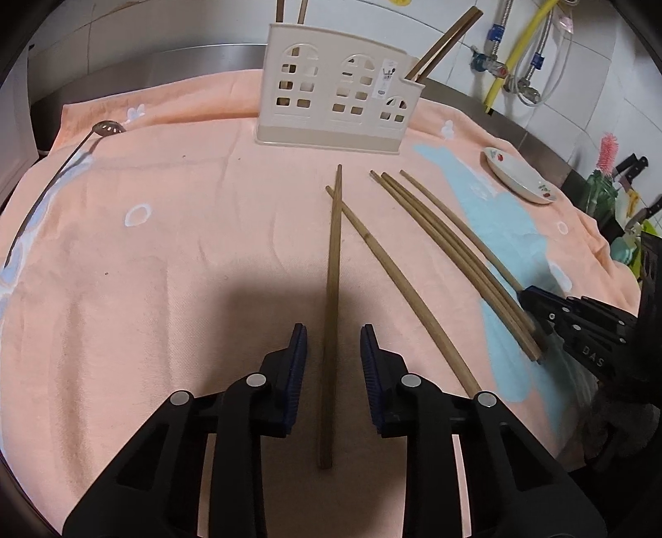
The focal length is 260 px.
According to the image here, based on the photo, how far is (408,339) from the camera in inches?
5.53

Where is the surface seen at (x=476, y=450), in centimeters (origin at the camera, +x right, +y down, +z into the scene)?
(4.1, 5.3, 5.1)

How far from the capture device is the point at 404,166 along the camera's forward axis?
11.76 inches

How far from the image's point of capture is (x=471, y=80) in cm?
36.6

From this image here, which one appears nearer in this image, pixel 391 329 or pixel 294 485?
pixel 294 485

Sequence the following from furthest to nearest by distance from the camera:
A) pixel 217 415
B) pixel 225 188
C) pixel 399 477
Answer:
pixel 225 188
pixel 399 477
pixel 217 415

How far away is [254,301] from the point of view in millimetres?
134

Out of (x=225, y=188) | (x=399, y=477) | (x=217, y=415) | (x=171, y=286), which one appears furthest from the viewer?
(x=225, y=188)

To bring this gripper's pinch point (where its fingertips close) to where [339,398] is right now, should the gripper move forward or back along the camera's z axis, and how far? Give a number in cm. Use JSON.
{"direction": "back", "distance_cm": 2.0}

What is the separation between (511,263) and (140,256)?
32.2 cm

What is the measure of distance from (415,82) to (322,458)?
36.0 centimetres

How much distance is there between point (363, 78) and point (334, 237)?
0.188 metres

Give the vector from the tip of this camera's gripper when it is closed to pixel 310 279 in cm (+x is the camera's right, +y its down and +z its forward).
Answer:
(-1.3, -2.7, 2.2)

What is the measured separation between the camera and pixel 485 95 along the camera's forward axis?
15.56 inches

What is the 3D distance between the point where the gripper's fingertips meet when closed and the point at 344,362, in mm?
16

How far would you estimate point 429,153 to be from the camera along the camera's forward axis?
1.198ft

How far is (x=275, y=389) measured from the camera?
0.243ft

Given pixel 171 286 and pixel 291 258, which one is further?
pixel 291 258

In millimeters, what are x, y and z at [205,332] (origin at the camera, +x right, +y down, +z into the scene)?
(-66, 33, 116)

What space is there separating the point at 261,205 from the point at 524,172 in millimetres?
568

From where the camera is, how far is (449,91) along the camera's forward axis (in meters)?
0.368

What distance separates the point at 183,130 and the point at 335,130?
0.640 feet

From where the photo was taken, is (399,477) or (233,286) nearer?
(399,477)

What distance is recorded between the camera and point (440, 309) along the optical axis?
160 millimetres

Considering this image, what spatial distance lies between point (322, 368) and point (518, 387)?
14.0 cm

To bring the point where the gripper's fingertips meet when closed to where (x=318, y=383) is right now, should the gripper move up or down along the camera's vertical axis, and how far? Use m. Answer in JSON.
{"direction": "down", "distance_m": 0.021}

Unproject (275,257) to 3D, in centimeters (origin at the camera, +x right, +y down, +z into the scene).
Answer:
(-3.7, -0.6, 15.7)
